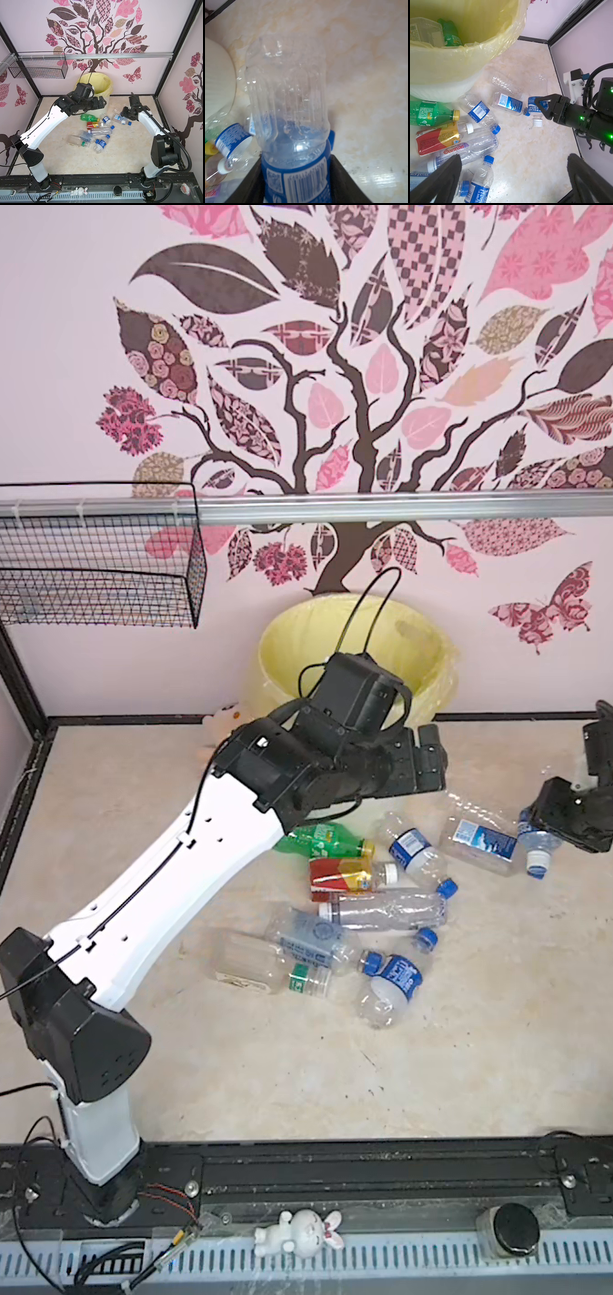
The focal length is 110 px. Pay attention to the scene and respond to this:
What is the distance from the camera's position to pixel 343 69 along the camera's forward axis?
20.4 cm

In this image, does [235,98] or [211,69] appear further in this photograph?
[235,98]

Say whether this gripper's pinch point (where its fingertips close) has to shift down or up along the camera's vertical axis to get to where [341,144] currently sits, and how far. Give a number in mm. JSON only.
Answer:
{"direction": "down", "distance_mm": 24}

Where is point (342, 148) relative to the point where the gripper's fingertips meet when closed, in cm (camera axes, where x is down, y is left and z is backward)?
(3.1, -7.1, -11.2)

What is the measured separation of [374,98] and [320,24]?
15.7 cm

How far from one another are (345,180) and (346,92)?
0.15m

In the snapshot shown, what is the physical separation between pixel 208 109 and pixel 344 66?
10.71 inches

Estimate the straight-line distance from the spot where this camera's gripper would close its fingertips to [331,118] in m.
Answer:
0.13

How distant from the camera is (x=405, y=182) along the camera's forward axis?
0.19 m

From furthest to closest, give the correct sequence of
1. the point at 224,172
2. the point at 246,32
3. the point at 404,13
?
the point at 246,32, the point at 224,172, the point at 404,13

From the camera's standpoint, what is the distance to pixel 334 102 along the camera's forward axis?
20.9 centimetres

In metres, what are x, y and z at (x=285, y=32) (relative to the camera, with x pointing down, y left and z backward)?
(-0.135, 0.043, -0.229)

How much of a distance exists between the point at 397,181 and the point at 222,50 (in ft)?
1.36

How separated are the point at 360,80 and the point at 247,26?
10.66 inches

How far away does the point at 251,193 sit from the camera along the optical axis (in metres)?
0.06

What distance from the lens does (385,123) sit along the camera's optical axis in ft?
0.63

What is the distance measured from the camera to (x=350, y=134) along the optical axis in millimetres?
204

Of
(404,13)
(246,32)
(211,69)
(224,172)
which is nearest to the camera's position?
(404,13)

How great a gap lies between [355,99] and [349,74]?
0.04m

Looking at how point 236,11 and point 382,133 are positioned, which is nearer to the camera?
point 382,133

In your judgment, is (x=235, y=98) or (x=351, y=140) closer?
(x=351, y=140)

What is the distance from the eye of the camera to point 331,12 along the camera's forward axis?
0.21 m

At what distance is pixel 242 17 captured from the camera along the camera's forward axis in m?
0.26

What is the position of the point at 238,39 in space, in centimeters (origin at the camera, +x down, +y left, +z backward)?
(-14.3, 16.8, -26.0)

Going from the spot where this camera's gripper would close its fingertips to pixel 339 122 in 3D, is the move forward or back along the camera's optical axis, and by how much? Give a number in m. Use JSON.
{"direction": "forward", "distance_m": 0.112}

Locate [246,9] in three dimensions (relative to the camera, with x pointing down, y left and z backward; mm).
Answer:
(-205, 143, -252)

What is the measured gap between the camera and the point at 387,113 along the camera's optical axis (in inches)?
7.52
